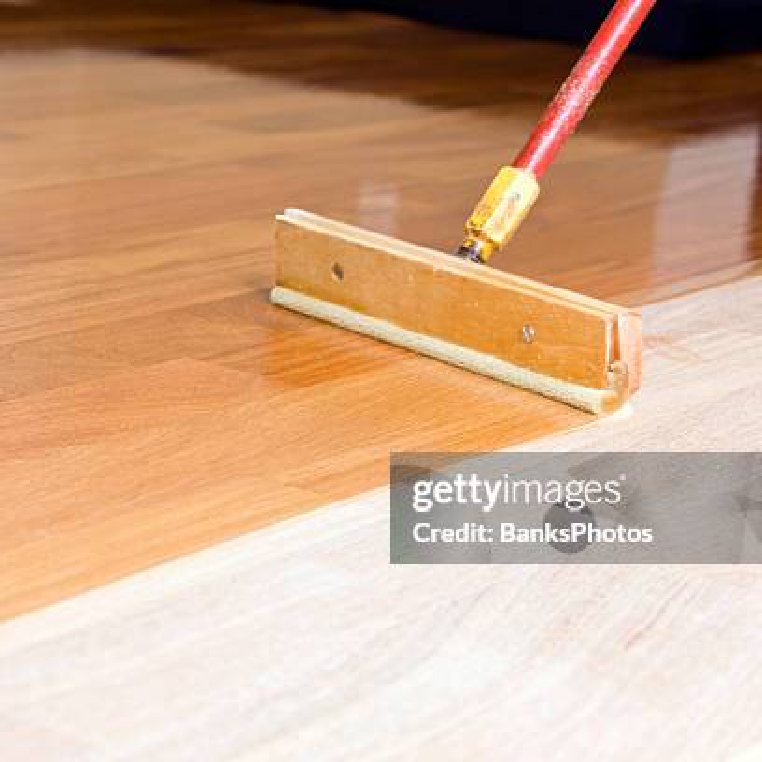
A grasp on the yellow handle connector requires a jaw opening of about 0.03 m.
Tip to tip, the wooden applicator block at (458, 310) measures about 0.26 m.
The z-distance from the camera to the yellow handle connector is 2.13 m.
